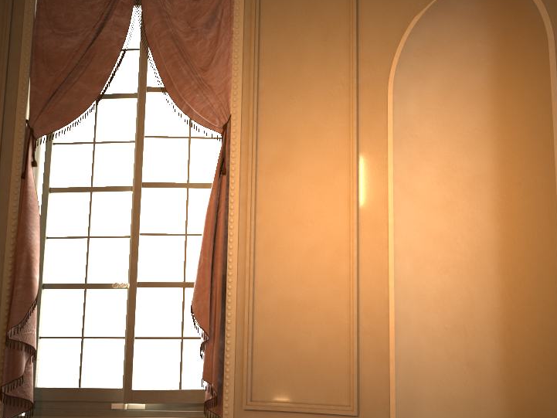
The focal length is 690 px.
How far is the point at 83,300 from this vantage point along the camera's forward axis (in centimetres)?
444

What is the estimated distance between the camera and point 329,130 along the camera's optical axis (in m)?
3.85

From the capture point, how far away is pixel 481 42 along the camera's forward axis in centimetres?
367

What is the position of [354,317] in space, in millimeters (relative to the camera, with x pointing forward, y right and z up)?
(3548, 399, -569)

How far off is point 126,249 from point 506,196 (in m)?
2.36

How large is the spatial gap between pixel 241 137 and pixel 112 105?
3.40 ft

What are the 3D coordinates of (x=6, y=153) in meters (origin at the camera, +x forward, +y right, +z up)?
(4.40, -1.66, 0.34)

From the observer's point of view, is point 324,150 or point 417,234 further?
point 324,150

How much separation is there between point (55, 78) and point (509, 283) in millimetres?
3000

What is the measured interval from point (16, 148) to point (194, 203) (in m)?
1.13

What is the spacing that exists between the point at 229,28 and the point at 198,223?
1218mm

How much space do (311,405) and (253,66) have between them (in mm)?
1987

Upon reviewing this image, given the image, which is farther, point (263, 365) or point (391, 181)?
point (263, 365)

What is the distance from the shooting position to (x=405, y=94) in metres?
3.70

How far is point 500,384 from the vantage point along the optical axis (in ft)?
11.3

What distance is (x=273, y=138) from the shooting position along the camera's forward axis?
13.2 ft

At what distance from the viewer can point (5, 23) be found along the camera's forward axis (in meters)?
4.52

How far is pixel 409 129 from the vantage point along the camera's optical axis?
368 centimetres

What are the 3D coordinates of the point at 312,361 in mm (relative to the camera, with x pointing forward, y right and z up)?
(3676, 184, -820)

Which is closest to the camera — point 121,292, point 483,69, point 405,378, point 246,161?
point 405,378

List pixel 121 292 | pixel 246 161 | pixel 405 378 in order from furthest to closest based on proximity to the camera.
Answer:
1. pixel 121 292
2. pixel 246 161
3. pixel 405 378

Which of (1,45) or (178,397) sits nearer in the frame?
(178,397)

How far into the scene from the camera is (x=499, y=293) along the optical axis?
3.51 m
